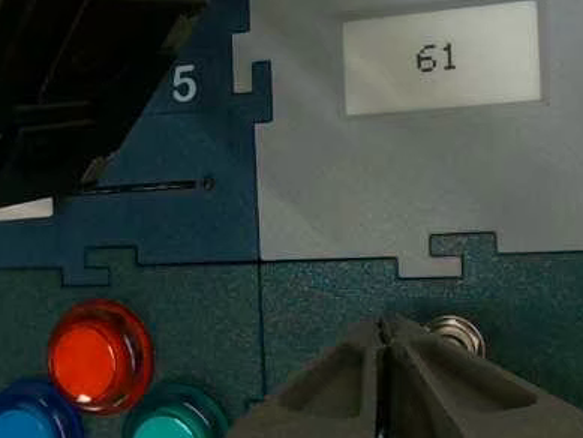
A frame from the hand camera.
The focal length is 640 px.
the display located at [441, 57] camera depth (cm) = 16.0
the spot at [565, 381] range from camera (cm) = 14.8
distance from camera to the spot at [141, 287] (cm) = 18.5
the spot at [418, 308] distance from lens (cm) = 16.0
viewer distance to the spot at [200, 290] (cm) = 18.0
